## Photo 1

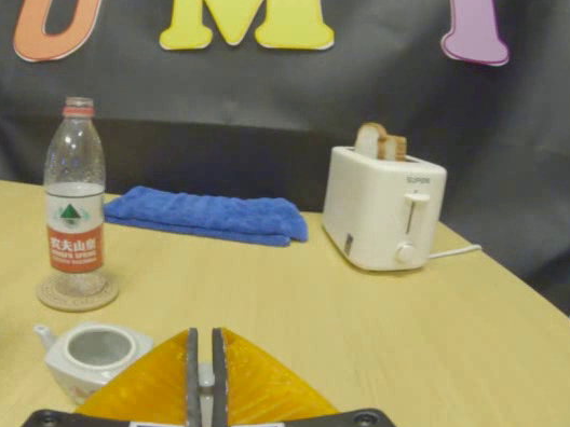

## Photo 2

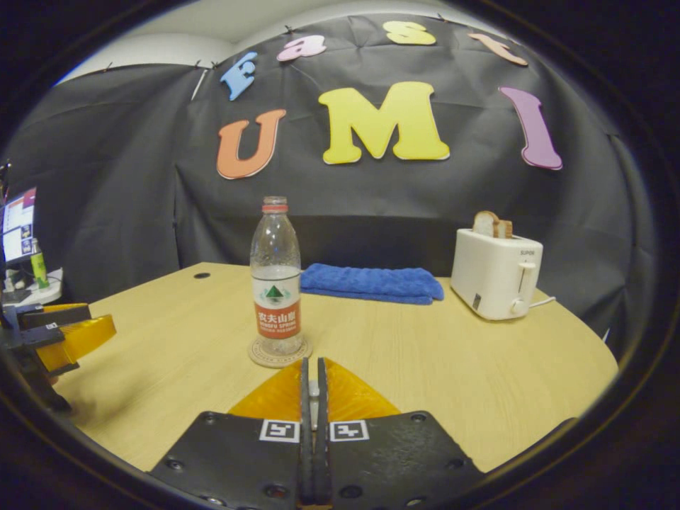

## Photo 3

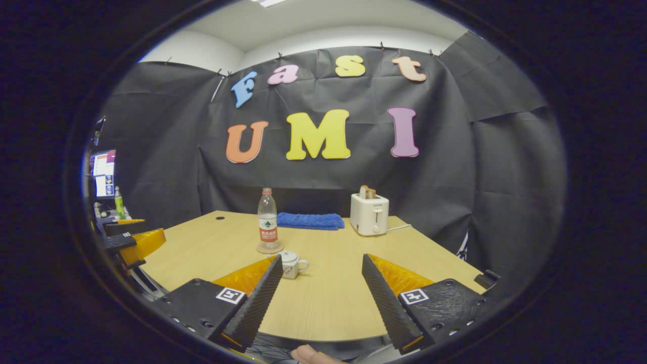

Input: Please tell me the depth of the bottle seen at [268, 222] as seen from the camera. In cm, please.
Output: approximately 47.2 cm
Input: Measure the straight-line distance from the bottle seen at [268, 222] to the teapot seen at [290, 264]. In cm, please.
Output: approximately 19.0 cm
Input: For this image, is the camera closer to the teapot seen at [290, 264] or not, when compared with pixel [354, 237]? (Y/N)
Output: Y
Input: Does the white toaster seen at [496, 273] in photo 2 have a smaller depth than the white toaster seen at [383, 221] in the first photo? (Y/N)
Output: Y
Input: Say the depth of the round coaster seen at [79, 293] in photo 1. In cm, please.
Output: approximately 31.5 cm
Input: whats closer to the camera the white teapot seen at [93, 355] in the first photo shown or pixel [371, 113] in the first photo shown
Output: the white teapot seen at [93, 355] in the first photo shown
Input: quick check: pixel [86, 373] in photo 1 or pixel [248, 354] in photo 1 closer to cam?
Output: pixel [248, 354] in photo 1
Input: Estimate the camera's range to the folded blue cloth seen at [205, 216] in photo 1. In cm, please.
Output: approximately 60.1 cm
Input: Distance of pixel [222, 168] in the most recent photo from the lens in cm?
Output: approximately 92.0 cm
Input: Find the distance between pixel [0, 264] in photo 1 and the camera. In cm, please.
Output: approximately 33.0 cm
